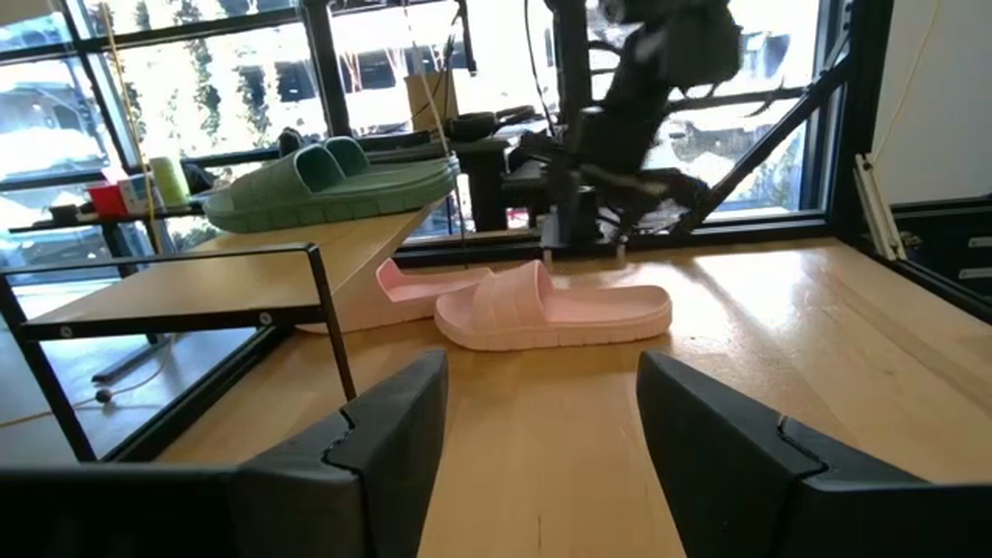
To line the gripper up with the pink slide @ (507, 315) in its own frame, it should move 0.5 cm left and 15.1 cm down.
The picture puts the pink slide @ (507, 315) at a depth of 51.7 cm.
